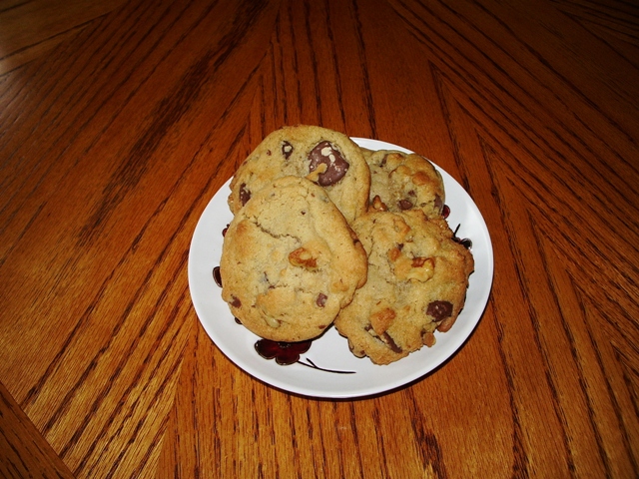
Q: What's the minimum gripper opening that fits around the chocolate chip located at [329, 162]?
A: About 0.022 meters
Q: Does a 0.4 meters opening suffice to grasp the white plate across its width? Reply YES or NO.
A: YES
Q: How wide is the stack of cookies from the gripper's point of view?
A: About 0.149 meters
Q: How far from the camera would you say the stack of cookies is?
A: About 0.363 meters
